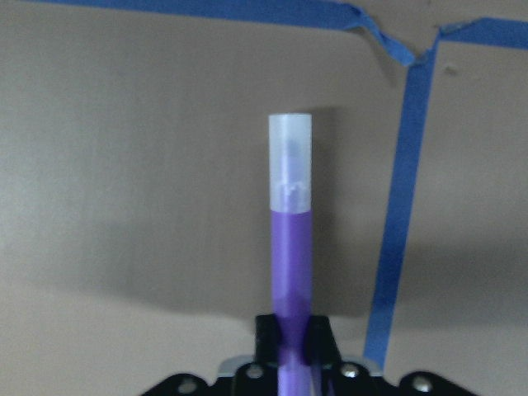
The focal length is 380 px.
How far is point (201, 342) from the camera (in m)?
0.169
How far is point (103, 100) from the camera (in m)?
0.151
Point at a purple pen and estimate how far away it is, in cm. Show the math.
Position in the image: (290, 129)
Opposite edges: (271, 255), (311, 254)
Size in pixels = √((311 - 271)² + (255 - 254)²) = 40 px
Physical size ≈ 1.5 cm
Depth = focal length × physical size / size in pixels = 380 × 1.5 / 40 = 14.2 cm
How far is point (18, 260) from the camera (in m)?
0.164
